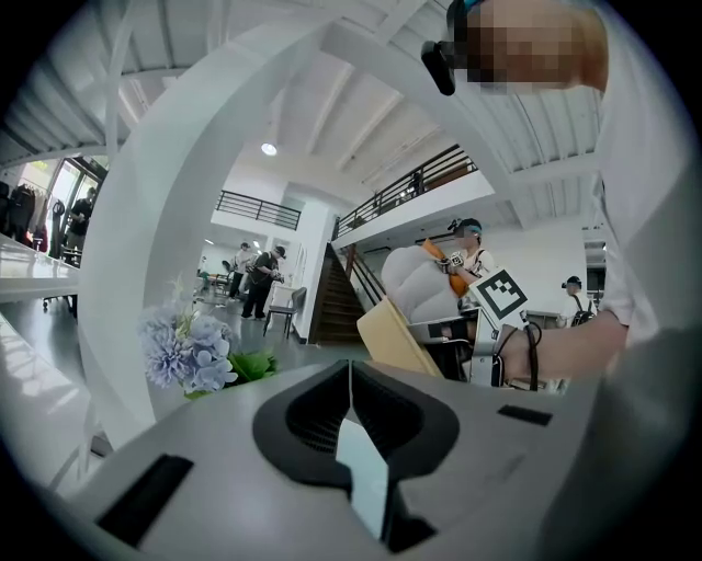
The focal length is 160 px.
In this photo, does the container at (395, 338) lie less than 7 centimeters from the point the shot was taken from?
no

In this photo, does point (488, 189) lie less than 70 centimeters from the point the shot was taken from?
no

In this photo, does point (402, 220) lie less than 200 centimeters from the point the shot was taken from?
no

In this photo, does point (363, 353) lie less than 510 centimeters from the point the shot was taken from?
yes

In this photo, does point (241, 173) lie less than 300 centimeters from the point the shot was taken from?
no

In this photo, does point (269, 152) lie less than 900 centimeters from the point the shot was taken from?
yes

